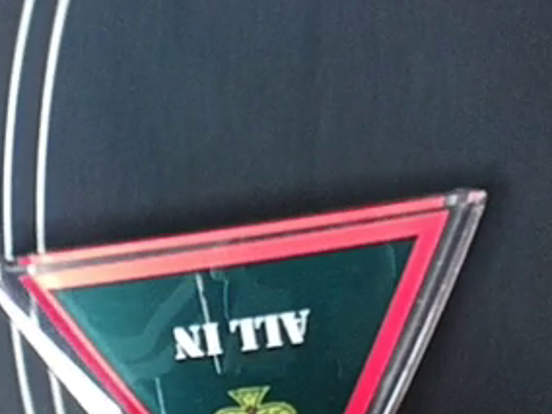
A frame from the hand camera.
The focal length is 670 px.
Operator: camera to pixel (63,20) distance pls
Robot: I'd say 9.3 centimetres.
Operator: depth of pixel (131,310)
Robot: About 8.8 centimetres.
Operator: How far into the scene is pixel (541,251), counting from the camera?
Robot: 9.2 centimetres.
